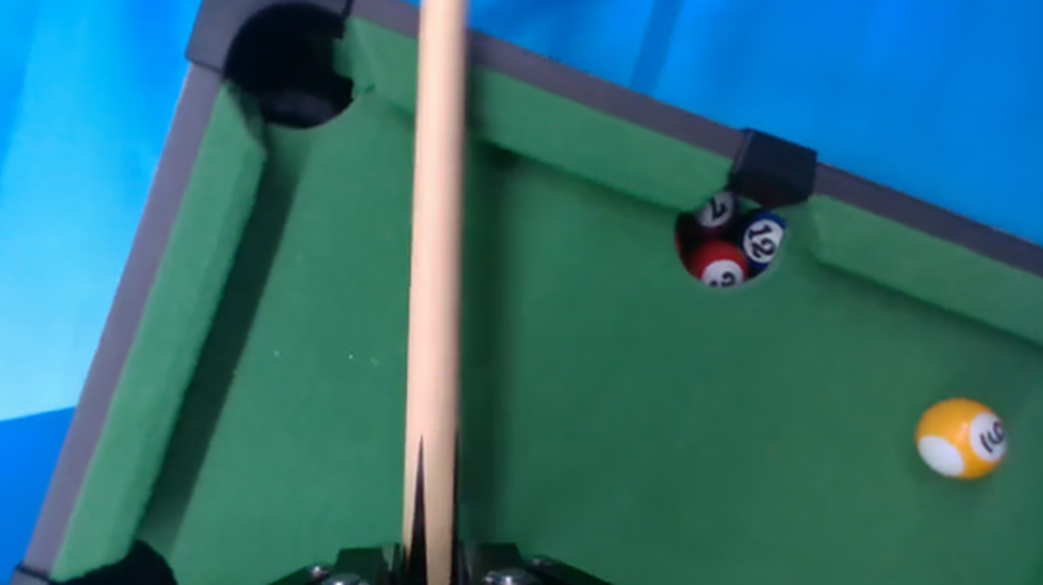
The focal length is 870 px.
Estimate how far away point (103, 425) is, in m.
0.26
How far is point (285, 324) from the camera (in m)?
0.28
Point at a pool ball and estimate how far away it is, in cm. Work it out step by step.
Pixel: (962, 434)
Opposite edges: (932, 468), (990, 411)
Apparent span = √((990 − 932)² + (468 − 411)²) = 81 px
Real span ≈ 2.5 cm
Depth = focal length × real span / apparent span = 870 × 2.5 / 81 = 26.9 cm
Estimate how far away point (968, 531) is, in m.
0.30
